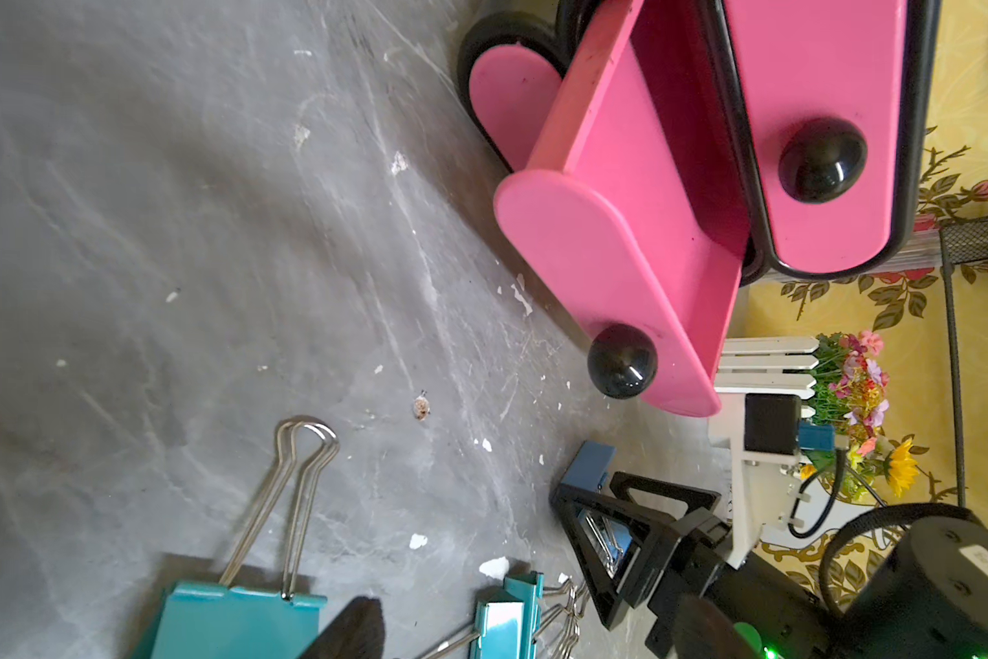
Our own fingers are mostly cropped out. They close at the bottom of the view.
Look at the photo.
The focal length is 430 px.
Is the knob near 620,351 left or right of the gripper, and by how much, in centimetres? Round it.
4 cm to the right
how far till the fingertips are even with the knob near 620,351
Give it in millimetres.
roughly 103 mm
